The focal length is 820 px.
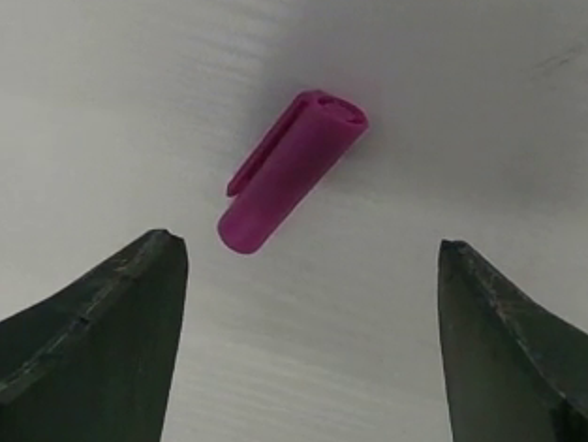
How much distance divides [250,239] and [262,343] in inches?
1.41

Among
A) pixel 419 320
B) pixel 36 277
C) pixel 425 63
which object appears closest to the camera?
pixel 425 63

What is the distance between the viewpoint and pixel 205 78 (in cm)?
17.2

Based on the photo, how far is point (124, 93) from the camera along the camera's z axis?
179 mm

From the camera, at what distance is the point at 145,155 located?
18.6 centimetres

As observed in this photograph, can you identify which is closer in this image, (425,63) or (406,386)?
(425,63)

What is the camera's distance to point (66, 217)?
200 millimetres

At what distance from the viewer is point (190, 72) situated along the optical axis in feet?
0.56

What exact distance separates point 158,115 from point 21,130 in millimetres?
35

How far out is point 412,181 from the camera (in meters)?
0.17

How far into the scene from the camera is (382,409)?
0.21m

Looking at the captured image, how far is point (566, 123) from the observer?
0.515 feet

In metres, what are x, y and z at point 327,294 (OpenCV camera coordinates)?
(0.008, 0.017, 0.192)

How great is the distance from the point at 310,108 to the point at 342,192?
0.91 inches

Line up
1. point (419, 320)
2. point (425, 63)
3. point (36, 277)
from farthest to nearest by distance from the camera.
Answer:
point (36, 277) → point (419, 320) → point (425, 63)

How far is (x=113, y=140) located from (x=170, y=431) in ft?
0.29

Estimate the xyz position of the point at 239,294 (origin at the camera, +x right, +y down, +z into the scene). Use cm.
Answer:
(-1.3, 1.7, 19.9)

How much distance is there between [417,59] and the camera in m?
0.16

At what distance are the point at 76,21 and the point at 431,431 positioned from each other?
12.9 centimetres

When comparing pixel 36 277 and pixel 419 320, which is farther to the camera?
pixel 36 277

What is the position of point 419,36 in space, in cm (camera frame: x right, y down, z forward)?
(2.5, -3.6, 15.6)

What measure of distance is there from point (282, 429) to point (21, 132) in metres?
0.10
